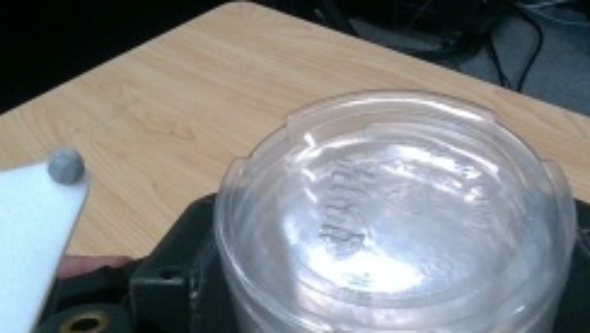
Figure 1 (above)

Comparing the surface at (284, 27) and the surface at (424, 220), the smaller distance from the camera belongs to the surface at (424, 220).
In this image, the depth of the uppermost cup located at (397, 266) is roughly 0.073 metres.
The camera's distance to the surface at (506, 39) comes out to 1.677 metres.
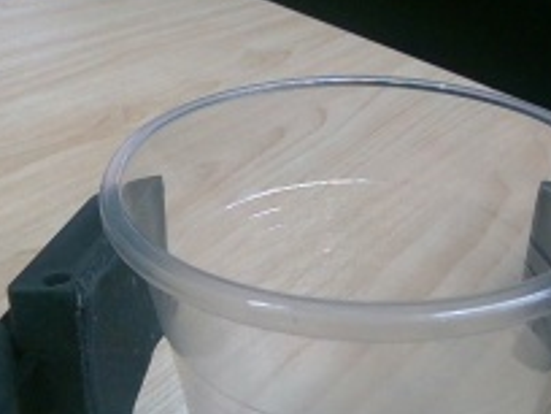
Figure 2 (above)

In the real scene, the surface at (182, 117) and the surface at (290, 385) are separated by 0.044 metres, point to point.
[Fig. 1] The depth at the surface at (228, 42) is 0.526 metres.
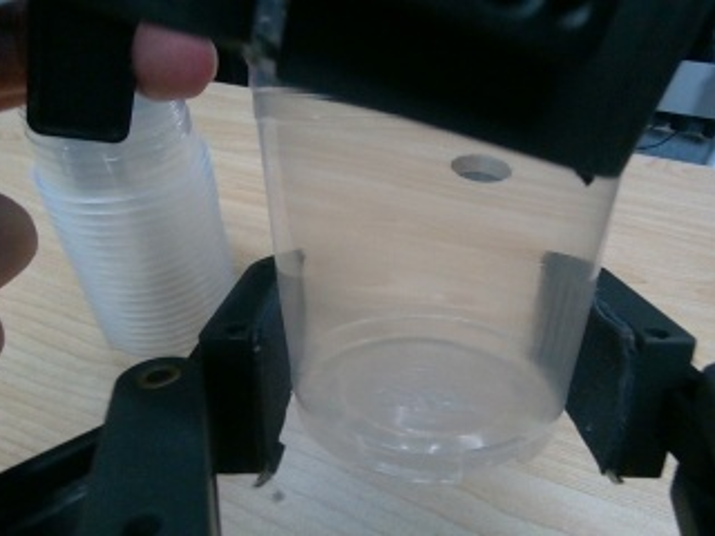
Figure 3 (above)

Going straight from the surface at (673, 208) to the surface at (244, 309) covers 0.376 metres.
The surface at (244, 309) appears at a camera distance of 0.086 metres.
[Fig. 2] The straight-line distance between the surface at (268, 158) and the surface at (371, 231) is 0.025 metres.
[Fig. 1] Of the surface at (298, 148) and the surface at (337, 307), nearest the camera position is the surface at (337, 307).
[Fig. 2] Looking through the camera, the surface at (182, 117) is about 0.090 metres away.
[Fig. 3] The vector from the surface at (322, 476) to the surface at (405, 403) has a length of 0.129 metres.
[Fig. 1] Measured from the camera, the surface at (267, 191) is 0.086 metres away.
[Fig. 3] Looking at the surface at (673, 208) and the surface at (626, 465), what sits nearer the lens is the surface at (626, 465).
